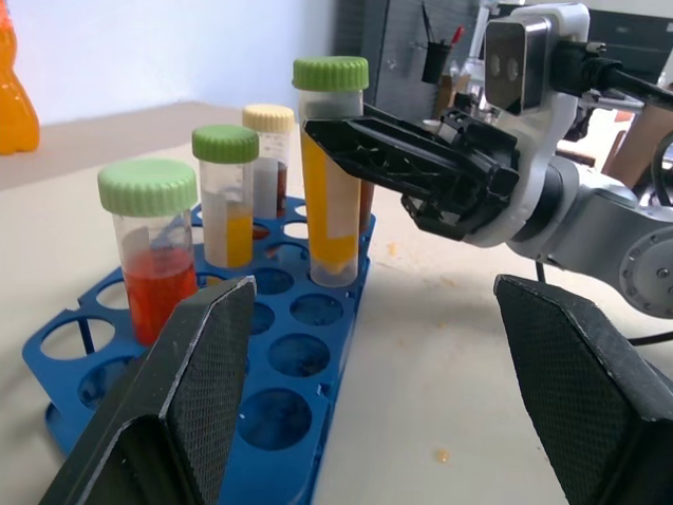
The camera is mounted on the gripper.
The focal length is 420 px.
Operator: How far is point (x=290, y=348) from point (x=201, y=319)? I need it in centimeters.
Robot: 12.6 cm
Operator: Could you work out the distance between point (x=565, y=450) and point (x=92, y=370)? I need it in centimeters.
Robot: 16.6 cm
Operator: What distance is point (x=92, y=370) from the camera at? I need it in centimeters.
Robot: 16.5 cm
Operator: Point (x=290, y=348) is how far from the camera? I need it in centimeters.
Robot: 19.5 cm
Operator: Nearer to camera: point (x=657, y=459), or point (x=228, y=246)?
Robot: point (x=657, y=459)
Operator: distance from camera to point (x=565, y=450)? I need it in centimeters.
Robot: 7.2 cm
